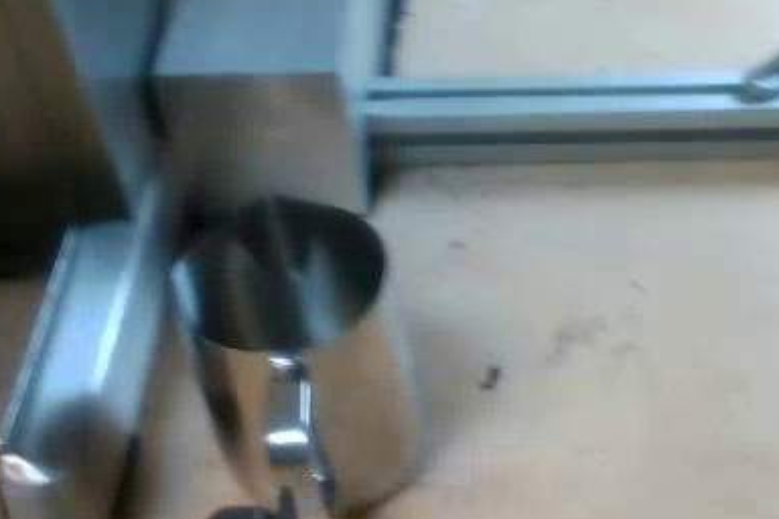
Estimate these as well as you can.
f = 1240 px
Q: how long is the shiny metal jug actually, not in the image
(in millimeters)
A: 116
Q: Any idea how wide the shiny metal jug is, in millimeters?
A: 66
